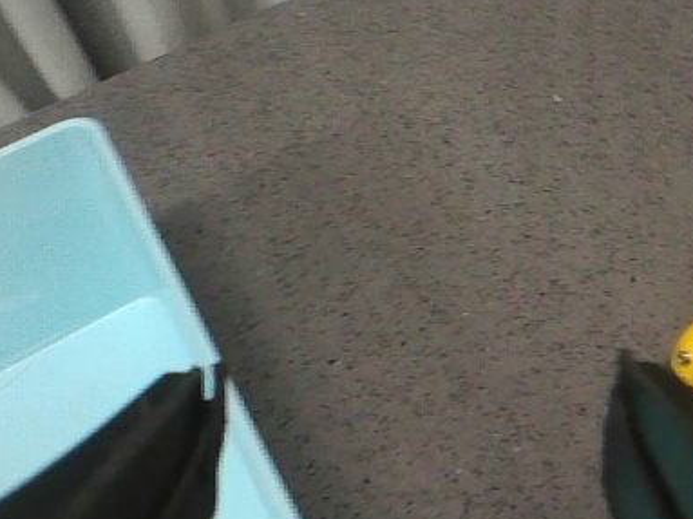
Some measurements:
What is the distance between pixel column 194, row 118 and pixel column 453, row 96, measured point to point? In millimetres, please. Approximately 149 mm.
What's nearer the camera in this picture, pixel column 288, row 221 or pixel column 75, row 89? Pixel column 288, row 221.
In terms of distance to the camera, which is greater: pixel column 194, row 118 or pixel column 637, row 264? Pixel column 194, row 118.
